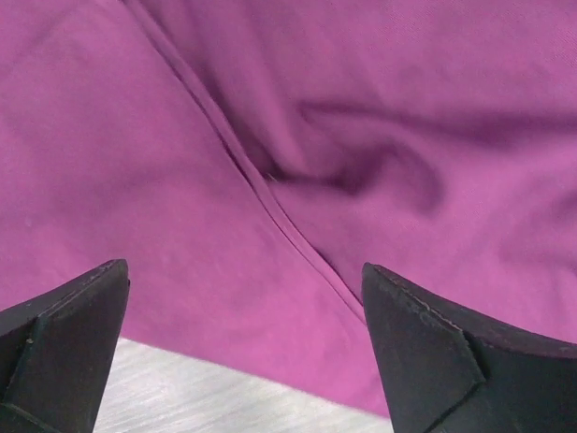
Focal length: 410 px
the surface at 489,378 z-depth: 0.073 meters
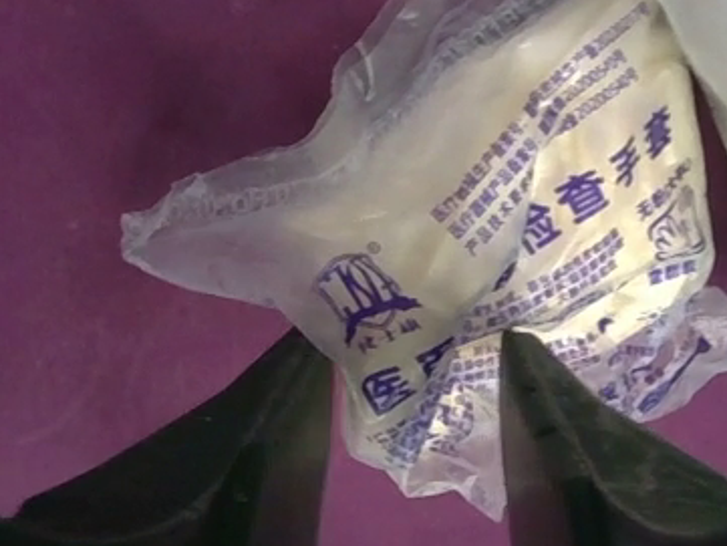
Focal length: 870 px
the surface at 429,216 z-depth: 0.133 meters
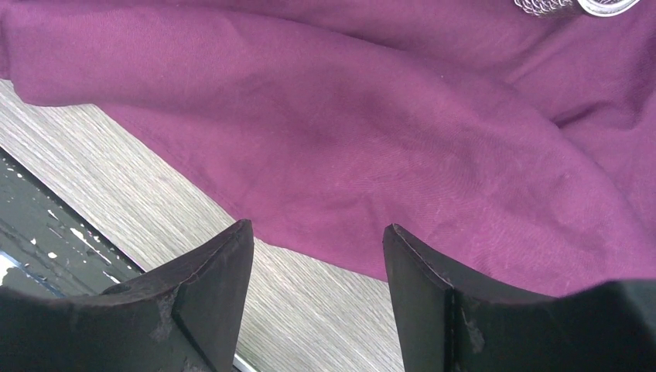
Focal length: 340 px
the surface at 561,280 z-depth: 0.282 meters
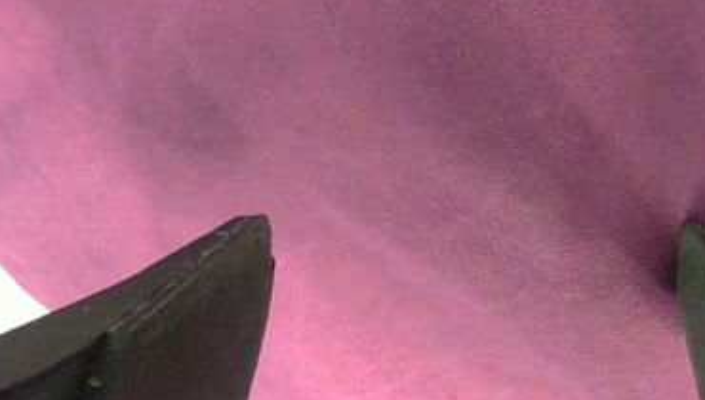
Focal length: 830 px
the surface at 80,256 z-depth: 0.228 meters
